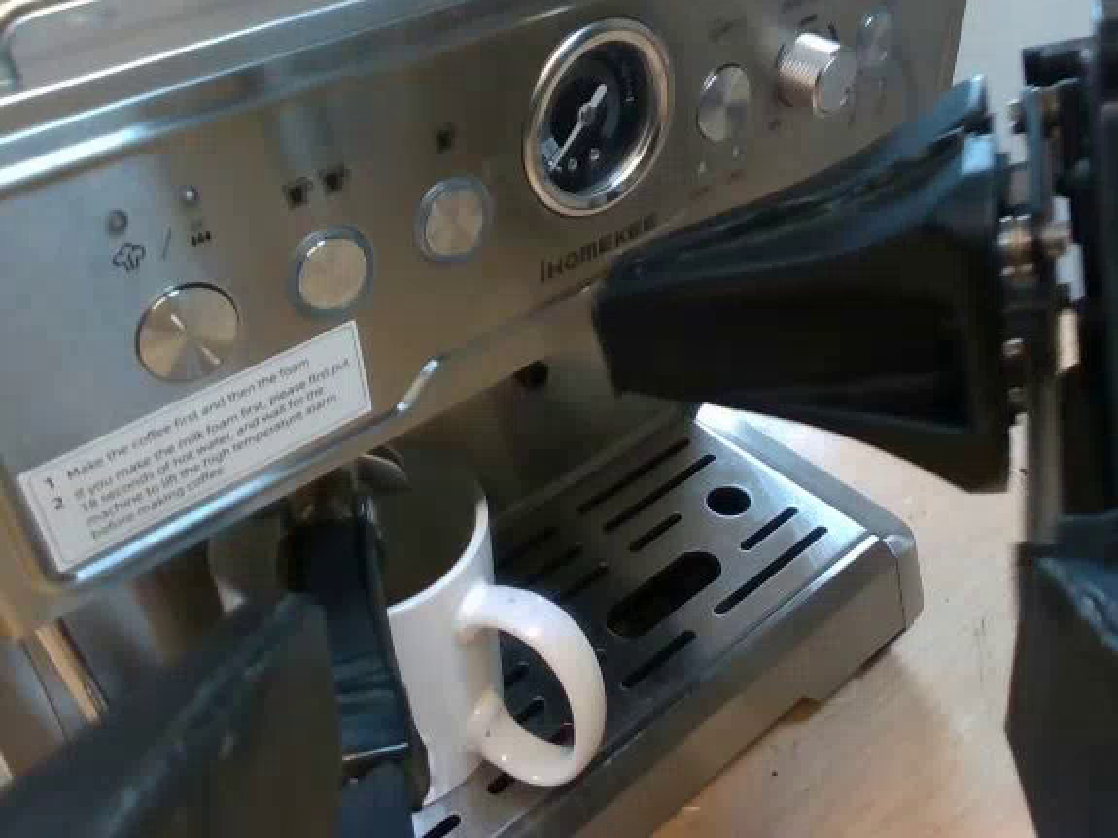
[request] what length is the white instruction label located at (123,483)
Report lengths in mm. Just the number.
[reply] 68
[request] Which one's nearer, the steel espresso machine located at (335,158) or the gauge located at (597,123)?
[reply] steel espresso machine
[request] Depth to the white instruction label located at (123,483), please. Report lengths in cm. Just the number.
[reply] 22.0
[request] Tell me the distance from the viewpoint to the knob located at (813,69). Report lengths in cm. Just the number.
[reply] 30.3
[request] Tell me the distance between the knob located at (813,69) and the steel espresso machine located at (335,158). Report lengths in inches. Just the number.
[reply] 5.4
